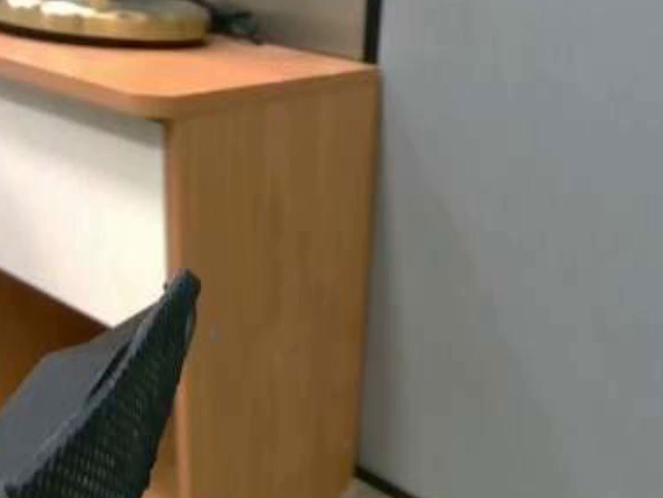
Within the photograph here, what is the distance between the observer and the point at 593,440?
585 millimetres

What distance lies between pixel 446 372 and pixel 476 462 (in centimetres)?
9.5

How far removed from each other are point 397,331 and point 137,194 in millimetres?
368

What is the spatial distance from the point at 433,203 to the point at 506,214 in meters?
0.09

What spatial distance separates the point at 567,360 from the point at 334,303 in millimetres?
264

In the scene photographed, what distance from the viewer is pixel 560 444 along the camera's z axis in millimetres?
610

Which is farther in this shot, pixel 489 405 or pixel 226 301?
pixel 489 405

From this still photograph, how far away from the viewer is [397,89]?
2.151 ft

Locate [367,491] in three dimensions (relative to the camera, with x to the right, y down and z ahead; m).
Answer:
(0.051, 0.258, 0.785)

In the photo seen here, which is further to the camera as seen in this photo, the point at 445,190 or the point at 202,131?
the point at 445,190

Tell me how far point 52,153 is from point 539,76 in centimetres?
44.4

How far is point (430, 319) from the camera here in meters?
0.68

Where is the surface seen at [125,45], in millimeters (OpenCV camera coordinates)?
(-199, -148, 596)

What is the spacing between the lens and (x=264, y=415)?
0.57 m

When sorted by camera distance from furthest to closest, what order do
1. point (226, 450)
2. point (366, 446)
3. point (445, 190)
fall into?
point (366, 446), point (445, 190), point (226, 450)

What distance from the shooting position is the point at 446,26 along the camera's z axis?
60.7cm

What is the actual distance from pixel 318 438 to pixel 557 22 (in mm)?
434

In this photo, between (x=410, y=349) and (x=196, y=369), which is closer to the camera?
(x=196, y=369)

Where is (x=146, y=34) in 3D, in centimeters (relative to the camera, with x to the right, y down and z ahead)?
(-17.6, -15.4, 58.5)

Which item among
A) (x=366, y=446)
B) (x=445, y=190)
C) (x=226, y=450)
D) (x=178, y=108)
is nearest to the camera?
(x=178, y=108)

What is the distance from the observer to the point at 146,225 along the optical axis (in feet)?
1.48

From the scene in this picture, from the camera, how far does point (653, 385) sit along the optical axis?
0.54 m

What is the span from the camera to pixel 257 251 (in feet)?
1.69
